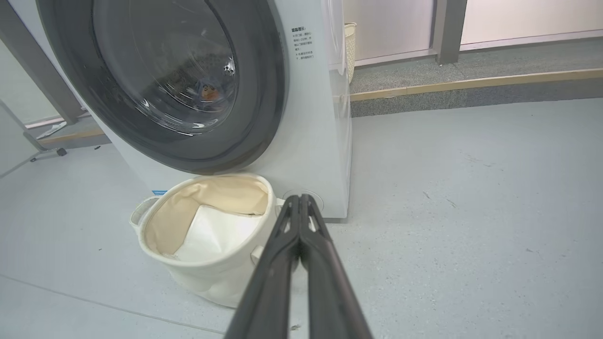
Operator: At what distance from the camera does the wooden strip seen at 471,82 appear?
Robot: About 0.901 m
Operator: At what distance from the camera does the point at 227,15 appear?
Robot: About 0.342 m
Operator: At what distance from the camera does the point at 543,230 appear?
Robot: About 0.505 m
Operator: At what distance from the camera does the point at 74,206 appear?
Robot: About 1.068 m
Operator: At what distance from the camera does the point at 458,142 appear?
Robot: About 0.803 m
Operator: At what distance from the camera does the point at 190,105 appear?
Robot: About 0.584 m
